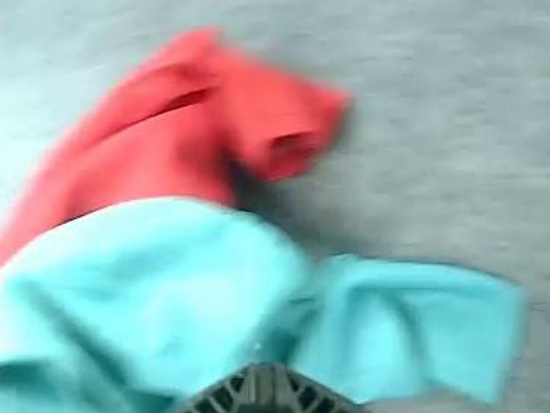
distance camera to the spot at (344, 232): 34.1 cm
distance camera to the teal shirt at (135, 304): 26.0 cm
distance camera to the red shirt at (173, 131): 30.2 cm
distance camera to the spot at (398, 6): 38.7 cm
distance camera to the spot at (355, 21): 39.0 cm
distance camera to the spot at (224, 410): 11.9 cm
